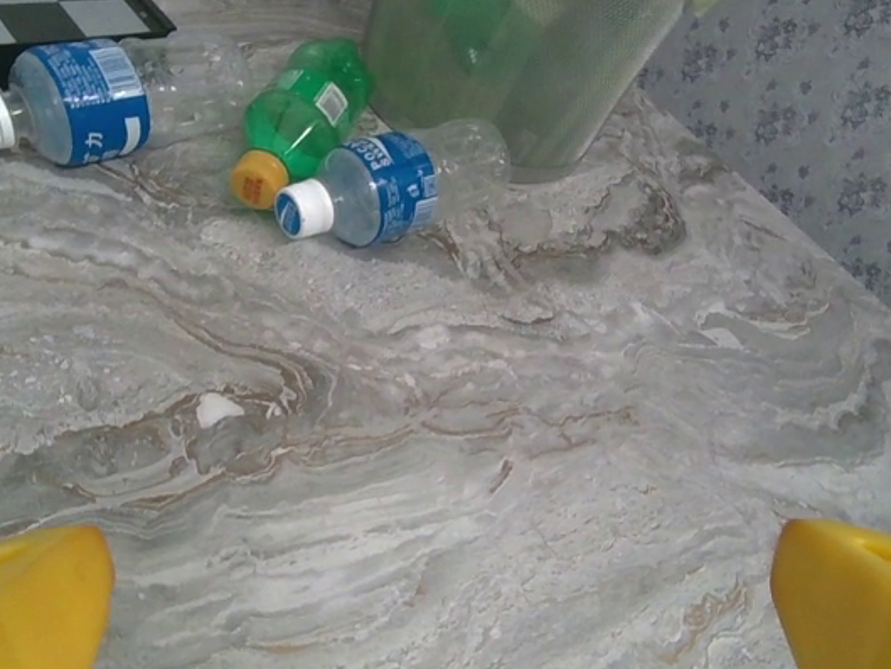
Turning the photo upside down by flipping it top to bottom, on which side would the green bottle seen at (304, 117) appear, left or right?
Answer: Left.
I want to add a text label beside the orange cap seen at (258, 176) on its side facing the gripper. Should it go to the right or left of the orange cap seen at (258, 176)?
Answer: Right.
